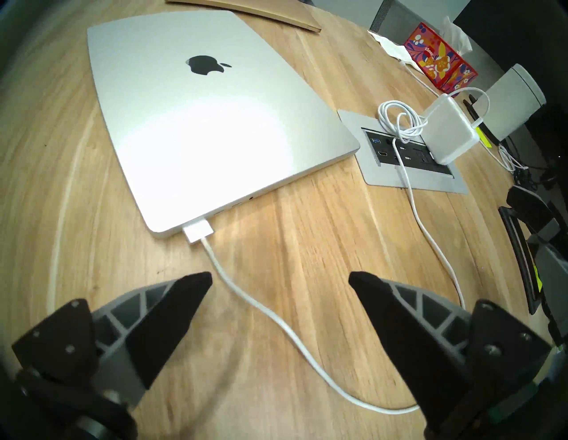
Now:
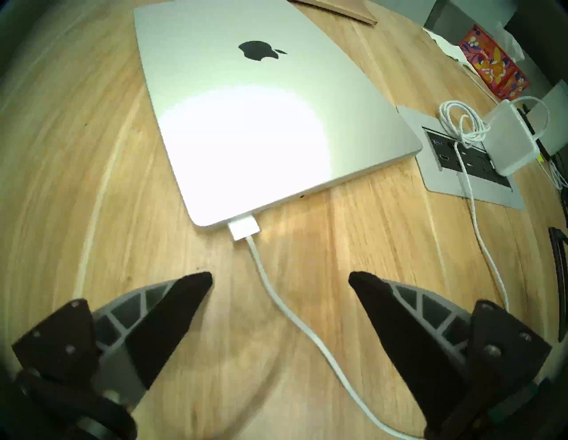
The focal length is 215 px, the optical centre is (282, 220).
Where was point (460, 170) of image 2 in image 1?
[398, 164]
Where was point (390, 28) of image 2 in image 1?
[335, 34]
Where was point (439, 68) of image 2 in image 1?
[381, 70]
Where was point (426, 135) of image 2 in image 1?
[365, 134]
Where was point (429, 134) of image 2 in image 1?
[368, 134]
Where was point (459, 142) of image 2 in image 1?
[397, 138]
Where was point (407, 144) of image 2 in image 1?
[346, 144]
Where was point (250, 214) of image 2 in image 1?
[204, 217]
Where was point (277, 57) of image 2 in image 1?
[222, 70]
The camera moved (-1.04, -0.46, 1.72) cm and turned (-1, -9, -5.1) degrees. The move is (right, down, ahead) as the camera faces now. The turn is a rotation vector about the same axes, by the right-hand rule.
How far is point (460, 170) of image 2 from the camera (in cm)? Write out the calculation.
Match in image 1: (398, 164)
Lens distortion: too large to triangulate
Estimated depth ≈ 23.3 cm
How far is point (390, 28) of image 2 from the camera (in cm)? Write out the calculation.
Match in image 1: (335, 34)
Lens distortion: too large to triangulate
Estimated depth ≈ 37.8 cm
